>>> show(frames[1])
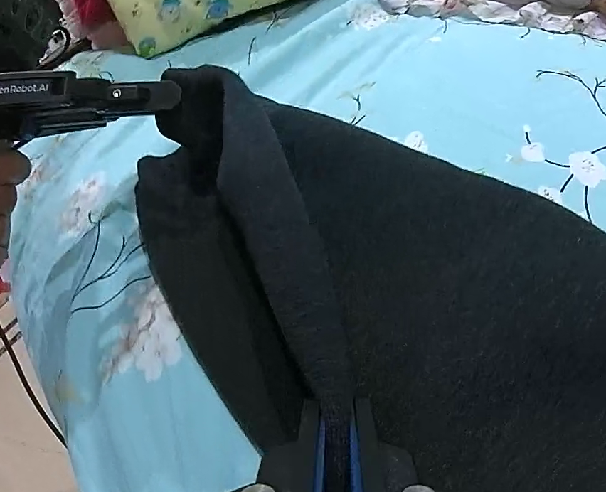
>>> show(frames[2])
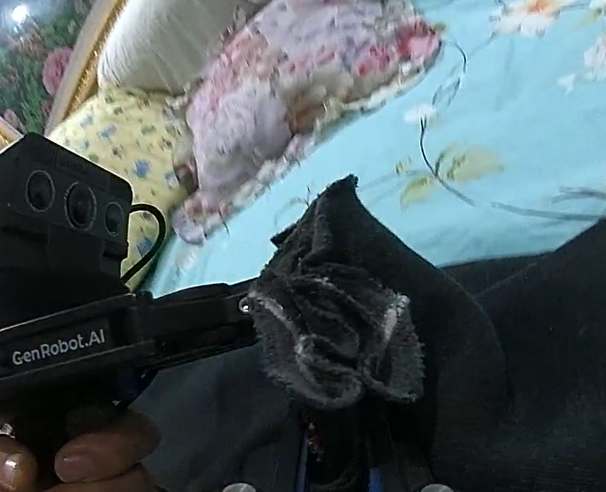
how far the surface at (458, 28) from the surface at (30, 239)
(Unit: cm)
45.8
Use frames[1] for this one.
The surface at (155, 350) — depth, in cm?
21.2
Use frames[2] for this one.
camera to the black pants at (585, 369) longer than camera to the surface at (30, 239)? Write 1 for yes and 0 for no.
0
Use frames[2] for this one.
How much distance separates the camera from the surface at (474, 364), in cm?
12.5
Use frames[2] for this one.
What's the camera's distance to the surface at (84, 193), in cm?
18.1
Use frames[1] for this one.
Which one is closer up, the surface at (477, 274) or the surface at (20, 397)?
surface at (477, 274)
